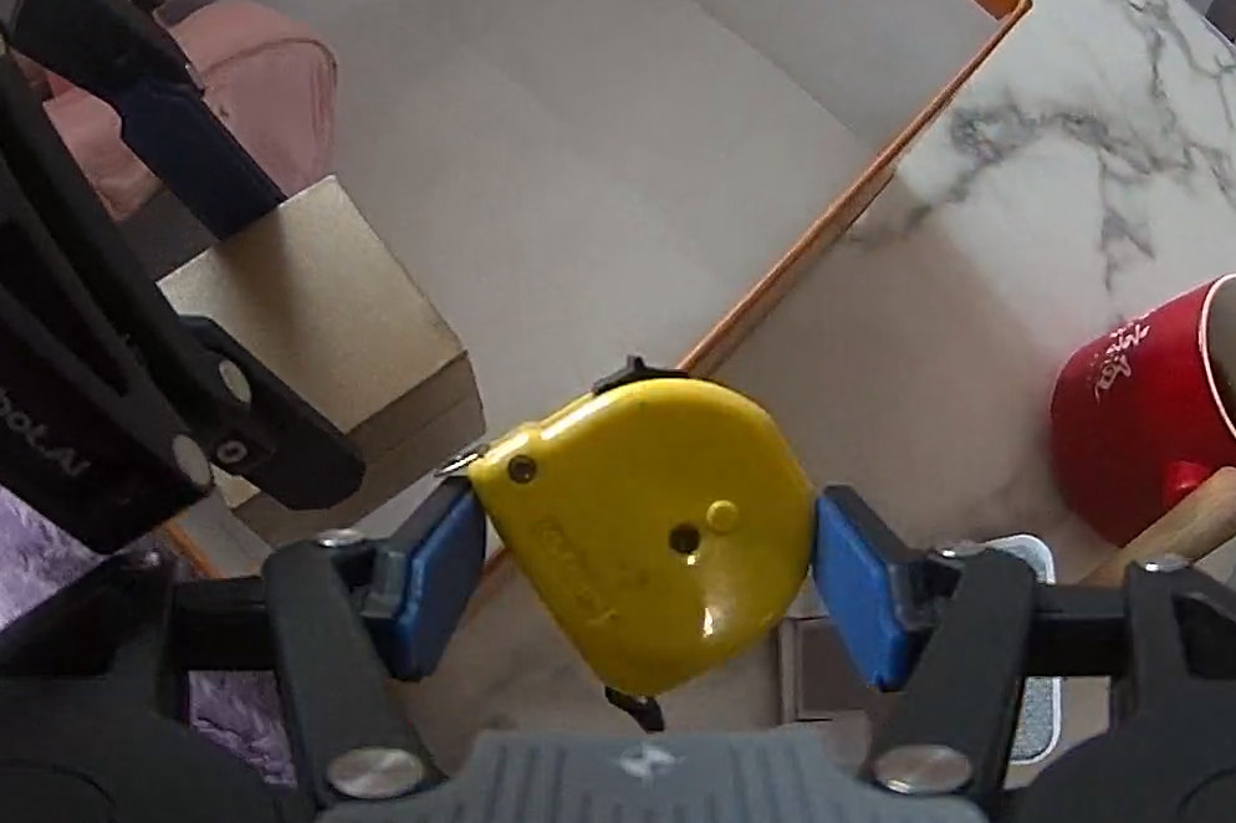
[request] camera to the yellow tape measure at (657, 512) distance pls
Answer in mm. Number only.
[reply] 116
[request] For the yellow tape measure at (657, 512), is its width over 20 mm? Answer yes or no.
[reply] yes
